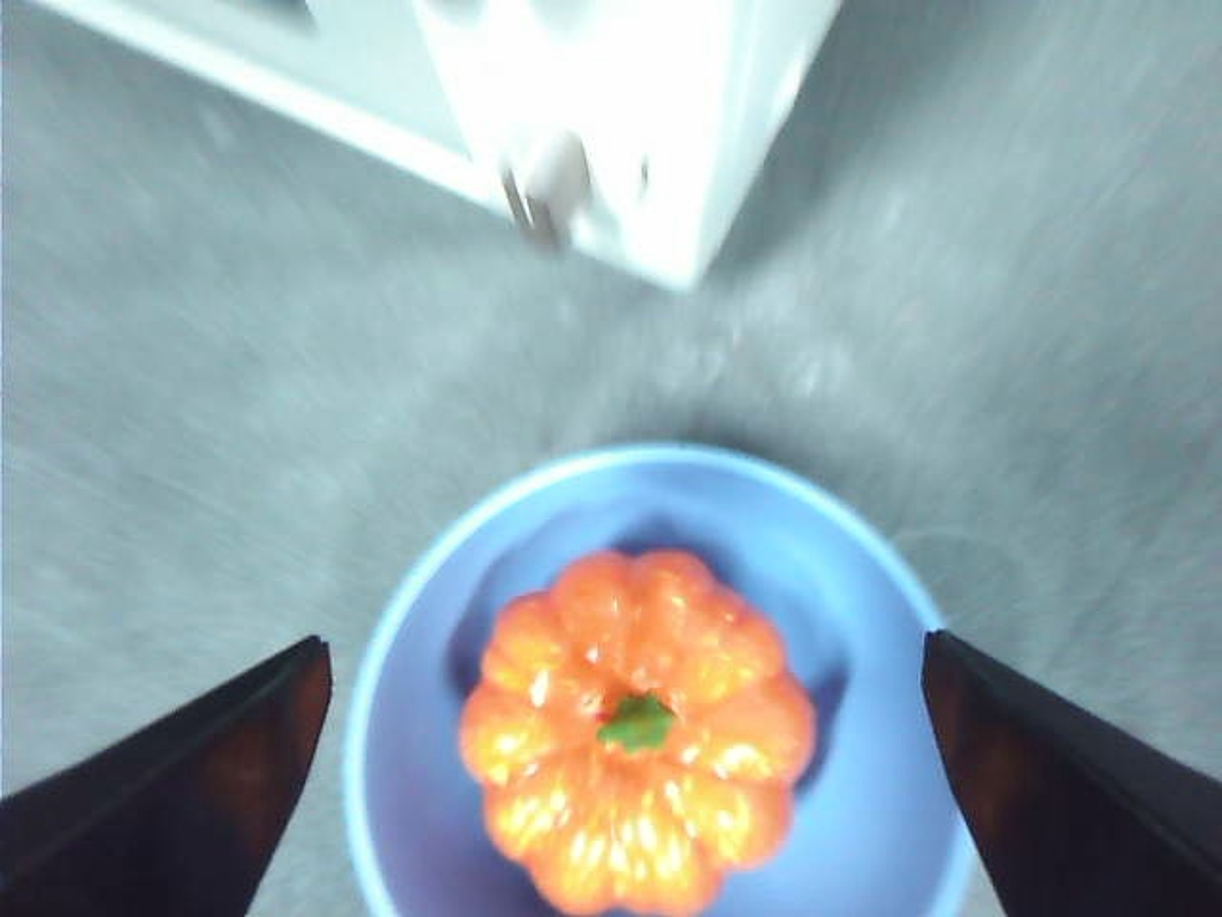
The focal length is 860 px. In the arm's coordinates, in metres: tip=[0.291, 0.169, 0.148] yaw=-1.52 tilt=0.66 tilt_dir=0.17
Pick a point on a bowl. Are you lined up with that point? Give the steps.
Bowl: at (430, 612)
Where the gripper would land if lowered vertically: (654, 676)
Error right in the picture ~ -0.053 m
Error up in the picture ~ 0.016 m
Picture right, in the arm's axes = (cos(yaw), sin(yaw)) = (cos(-1.52), sin(-1.52)) = (0.051, -0.999)
Picture up, in the arm's axes = (-sin(yaw), cos(yaw)) = (0.999, 0.051)
Move = error right * picture right + error up * picture up = -0.053 * (0.051, -0.999) + 0.016 * (0.999, 0.051) = (0.013, 0.054) m
New position = tip + move = (0.291, 0.169) + (0.013, 0.054) = (0.304, 0.223) m
Length of the move = sqrt(0.013**2 + 0.054**2) = 0.056 m
Lined up (within 0.02 m)? 0.056 >= 0.02, so no
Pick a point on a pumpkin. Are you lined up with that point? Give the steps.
Pumpkin: at (640, 734)
Where the gripper would land if lowered vertically: (654, 676)
Error right in the picture ~ -0.003 m
Error up in the picture ~ -0.012 m
Picture right, in the arm's axes = (cos(yaw), sin(yaw)) = (cos(-1.52), sin(-1.52)) = (0.051, -0.999)
Picture up, in the arm's axes = (-sin(yaw), cos(yaw)) = (0.999, 0.051)
Move = error right * picture right + error up * picture up = -0.003 * (0.051, -0.999) + (-0.012) * (0.999, 0.051) = (-0.012, 0.002) m
New position = tip + move = (0.291, 0.169) + (-0.012, 0.002) = (0.279, 0.171) m
Length of the move = sqrt((-0.012)**2 + 0.002**2) = 0.012 m
Lined up (within 0.02 m)? 0.012 < 0.02, so yes
